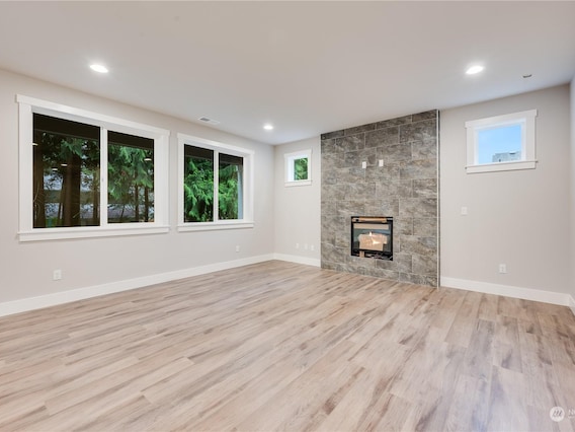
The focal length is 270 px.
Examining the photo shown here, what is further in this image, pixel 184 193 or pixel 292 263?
pixel 292 263

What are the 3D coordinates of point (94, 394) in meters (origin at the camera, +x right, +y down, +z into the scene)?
(-1.24, 1.15, 1.81)

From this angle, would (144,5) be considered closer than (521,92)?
Yes

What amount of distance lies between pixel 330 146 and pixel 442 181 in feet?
7.29

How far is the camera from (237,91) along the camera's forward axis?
3610 mm

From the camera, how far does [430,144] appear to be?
165 inches

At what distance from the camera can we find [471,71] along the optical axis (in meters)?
2.96

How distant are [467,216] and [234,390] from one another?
3.91 m

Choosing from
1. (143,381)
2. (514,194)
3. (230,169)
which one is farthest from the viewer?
(230,169)

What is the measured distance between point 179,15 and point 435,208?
4.04 m

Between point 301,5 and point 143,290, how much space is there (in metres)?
4.06

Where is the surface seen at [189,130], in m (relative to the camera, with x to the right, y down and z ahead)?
(-1.73, -1.53, 4.94)

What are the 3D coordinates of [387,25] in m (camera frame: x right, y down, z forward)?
(0.85, -1.62, 2.26)

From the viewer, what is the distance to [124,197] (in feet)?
14.3

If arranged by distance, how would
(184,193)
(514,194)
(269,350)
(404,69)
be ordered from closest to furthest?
1. (269,350)
2. (404,69)
3. (514,194)
4. (184,193)

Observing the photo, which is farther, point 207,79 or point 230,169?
point 230,169

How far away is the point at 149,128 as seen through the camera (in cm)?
441

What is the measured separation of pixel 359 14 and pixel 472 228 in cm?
333

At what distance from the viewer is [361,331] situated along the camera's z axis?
8.76 ft

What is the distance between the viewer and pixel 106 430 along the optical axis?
151cm

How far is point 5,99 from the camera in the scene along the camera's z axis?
3243 mm

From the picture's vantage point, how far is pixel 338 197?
536 cm

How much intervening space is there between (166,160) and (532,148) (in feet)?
17.7
